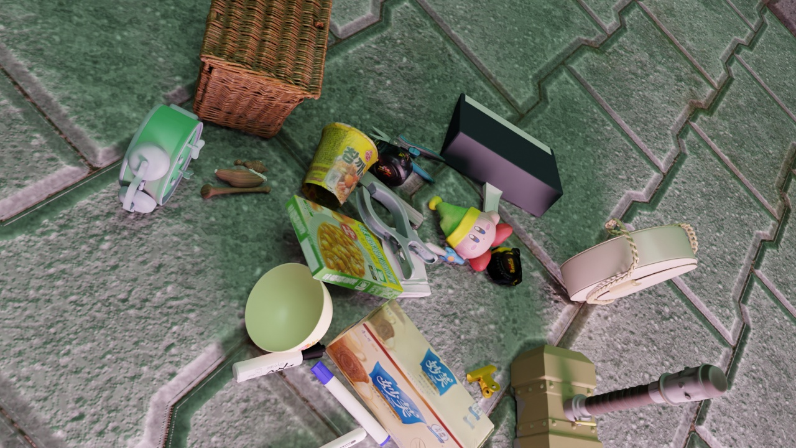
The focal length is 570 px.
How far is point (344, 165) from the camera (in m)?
0.836
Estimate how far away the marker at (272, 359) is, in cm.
75.7
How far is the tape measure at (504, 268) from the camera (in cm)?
99.1
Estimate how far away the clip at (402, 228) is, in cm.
90.0
